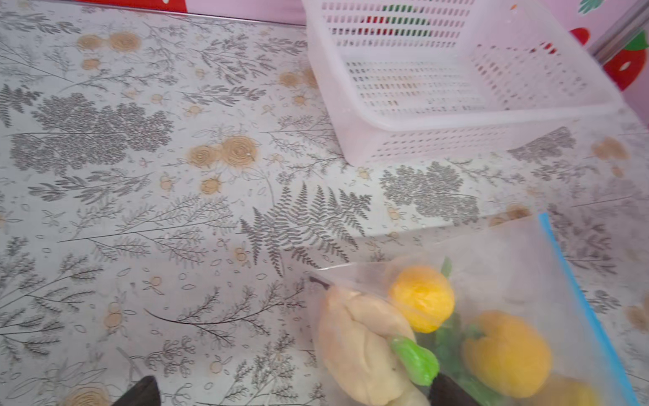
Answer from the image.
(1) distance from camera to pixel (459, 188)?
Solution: Maybe 0.393 m.
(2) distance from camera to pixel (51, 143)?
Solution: Maybe 0.277 m.
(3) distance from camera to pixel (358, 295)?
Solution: Maybe 0.214 m.
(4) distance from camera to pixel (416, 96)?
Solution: Maybe 0.461 m.
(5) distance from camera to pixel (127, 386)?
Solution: Maybe 0.196 m.
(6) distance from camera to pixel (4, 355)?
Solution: Maybe 0.184 m.
